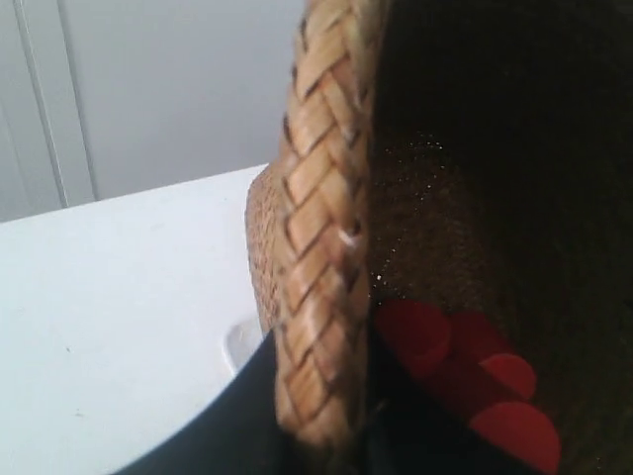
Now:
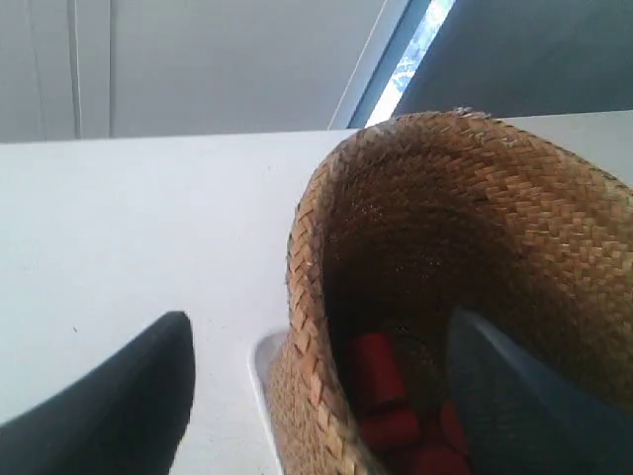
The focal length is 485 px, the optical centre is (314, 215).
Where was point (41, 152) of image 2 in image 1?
[44, 220]
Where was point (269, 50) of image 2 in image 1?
[240, 123]
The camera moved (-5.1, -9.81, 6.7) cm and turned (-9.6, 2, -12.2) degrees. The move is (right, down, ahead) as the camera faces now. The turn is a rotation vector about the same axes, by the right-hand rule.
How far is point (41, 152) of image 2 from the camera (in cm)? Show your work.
In image 1: (44, 220)
Lens distortion: small
Corrected for the turn = (44, 220) rotated by (9.6, -2, 12.2) degrees = (29, 76)
Parallax in y = 76 - 152 = -76 px
Pixels from centre = 76 - 215 = -139 px
Depth = (focal length × move down - pixels from centre × move ahead) / parallax = (485 × (-9.81) - (-139) × 6.7) / (-76) = (-4757.85 - (-931.3)) / (-76) = -3826.55 / (-76) = 50.3 cm
